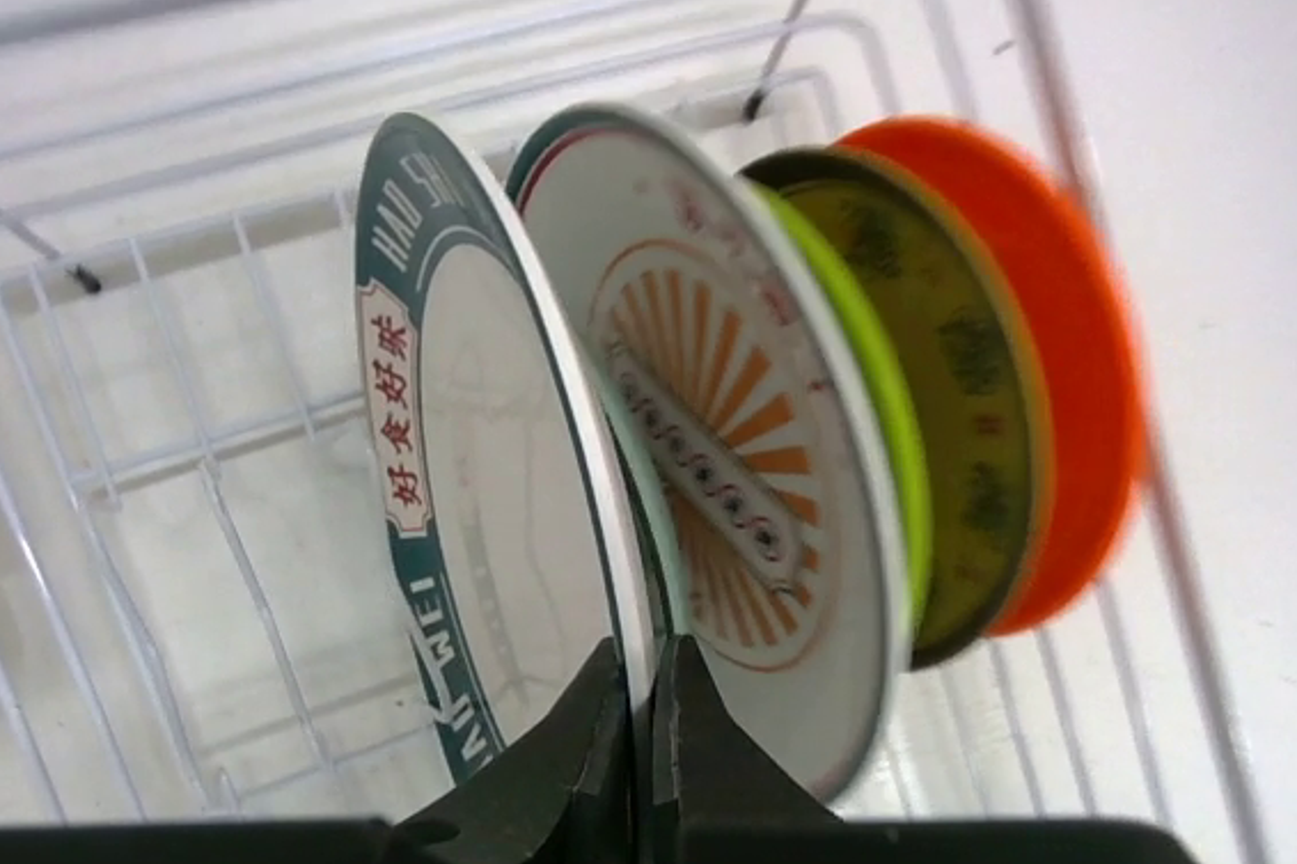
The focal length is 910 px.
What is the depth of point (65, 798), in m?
0.294
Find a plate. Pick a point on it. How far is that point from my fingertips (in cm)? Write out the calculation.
Where the fingertips would meet: at (650, 655), depth ≈ 14.9 cm
Plate: at (690, 296), depth ≈ 20.6 cm
Forward = object depth - fingertip depth = 20.6 - 14.9 = 5.7 cm
Right of the fingertips ≈ 0.7 cm
Down from the fingertips ≈ -7.4 cm
Straight-line distance = √(forward² + right² + down²) = √(5.7² + 0.7² + (-7.4)²) = 9.4 cm
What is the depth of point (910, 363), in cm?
24.3
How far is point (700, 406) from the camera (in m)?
0.220
